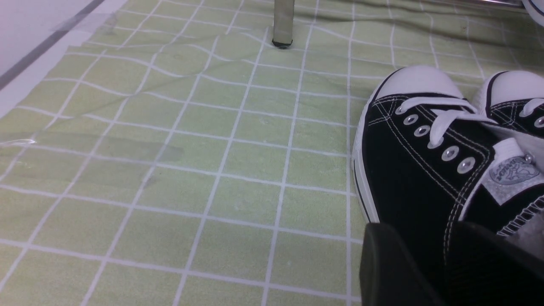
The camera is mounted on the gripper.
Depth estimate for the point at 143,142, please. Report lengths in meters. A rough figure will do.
Roughly 0.30 meters
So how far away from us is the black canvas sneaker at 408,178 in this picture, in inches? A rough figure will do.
Roughly 9 inches
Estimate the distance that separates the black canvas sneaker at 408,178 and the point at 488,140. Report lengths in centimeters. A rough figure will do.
Roughly 5 centimeters
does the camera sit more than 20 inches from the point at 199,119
Nope
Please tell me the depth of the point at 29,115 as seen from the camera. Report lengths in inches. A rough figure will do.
Roughly 13 inches
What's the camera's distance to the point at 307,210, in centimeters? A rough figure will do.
Roughly 26 centimeters
